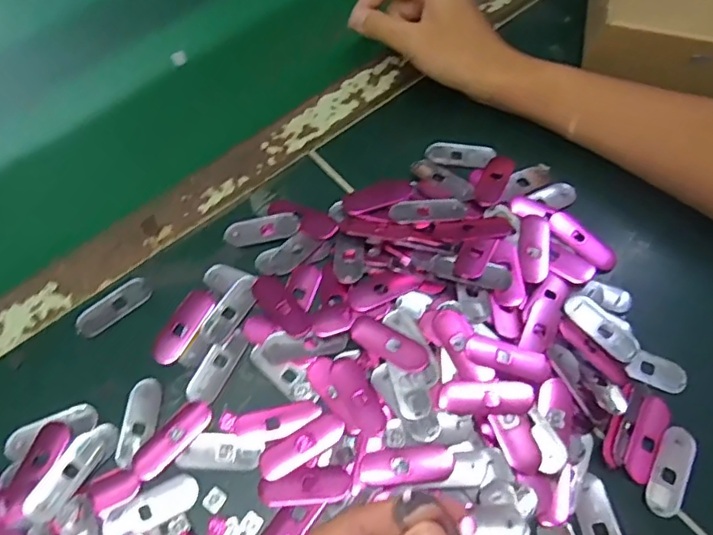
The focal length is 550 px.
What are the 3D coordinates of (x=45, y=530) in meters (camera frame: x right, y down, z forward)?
(-0.164, 0.138, 0.286)

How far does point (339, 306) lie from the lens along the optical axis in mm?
345

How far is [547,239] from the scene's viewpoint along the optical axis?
360 millimetres

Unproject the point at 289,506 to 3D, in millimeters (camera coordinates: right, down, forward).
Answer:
(-36, 128, 295)

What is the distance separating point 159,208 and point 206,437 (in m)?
0.166

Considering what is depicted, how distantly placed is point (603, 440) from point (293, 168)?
263 millimetres

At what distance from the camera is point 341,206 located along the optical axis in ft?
1.249

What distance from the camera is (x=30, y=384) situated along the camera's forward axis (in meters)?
0.326

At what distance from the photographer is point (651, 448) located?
31.4 cm

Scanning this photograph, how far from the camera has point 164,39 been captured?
0.637 metres

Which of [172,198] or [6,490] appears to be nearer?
[6,490]

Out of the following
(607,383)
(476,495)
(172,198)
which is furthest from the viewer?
(172,198)

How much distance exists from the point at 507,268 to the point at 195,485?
223 mm

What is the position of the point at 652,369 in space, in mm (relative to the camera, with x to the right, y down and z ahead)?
(176, 61, 335)

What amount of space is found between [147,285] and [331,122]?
0.180 meters

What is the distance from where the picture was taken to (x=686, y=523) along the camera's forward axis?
11.82 inches

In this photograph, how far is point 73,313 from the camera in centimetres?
34.8

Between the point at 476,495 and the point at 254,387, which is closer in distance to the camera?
the point at 476,495

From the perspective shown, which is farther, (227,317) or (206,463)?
(227,317)

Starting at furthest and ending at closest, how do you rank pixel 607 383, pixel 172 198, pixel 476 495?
pixel 172 198 → pixel 607 383 → pixel 476 495

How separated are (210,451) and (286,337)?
0.255ft

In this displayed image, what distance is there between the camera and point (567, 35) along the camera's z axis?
46.0 centimetres

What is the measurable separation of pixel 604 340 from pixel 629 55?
0.221 meters
